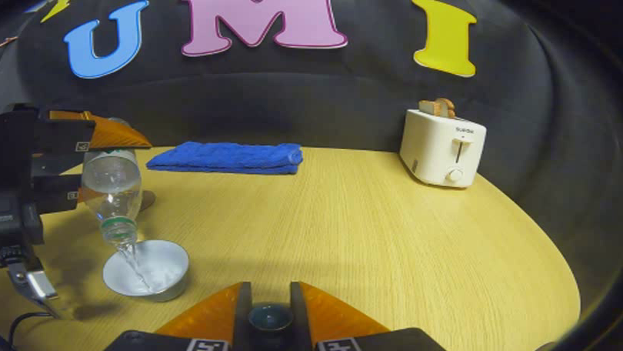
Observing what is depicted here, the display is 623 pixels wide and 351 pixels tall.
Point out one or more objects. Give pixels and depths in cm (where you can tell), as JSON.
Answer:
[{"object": "folded blue towel", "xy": [229, 158], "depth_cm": 56.0}, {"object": "small teacup lid", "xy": [270, 319], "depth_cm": 10.0}, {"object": "white toaster", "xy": [442, 147], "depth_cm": 45.0}, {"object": "round wooden counter", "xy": [360, 237], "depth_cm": 33.0}, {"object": "white teacup", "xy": [145, 279]}]

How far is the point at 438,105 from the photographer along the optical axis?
1.582 ft

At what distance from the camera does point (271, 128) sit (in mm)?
674

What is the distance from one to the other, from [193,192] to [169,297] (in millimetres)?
278

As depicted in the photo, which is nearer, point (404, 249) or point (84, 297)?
point (84, 297)

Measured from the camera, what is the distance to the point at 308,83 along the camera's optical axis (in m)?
0.596

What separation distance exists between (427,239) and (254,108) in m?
0.532

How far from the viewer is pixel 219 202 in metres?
0.405

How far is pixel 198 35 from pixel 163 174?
41.0 centimetres

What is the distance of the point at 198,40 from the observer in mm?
504

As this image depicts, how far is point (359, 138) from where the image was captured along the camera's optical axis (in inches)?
27.24

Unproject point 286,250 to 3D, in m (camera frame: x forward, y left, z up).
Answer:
(0.297, 0.029, -0.103)

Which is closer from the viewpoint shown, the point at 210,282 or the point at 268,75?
the point at 210,282

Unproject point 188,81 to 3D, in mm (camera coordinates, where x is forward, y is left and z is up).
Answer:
(578, 304, 297)

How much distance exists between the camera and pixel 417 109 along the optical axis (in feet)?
2.033

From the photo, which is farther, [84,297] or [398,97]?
[398,97]

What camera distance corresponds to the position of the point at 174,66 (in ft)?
1.784

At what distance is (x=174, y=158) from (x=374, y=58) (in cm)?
56.4
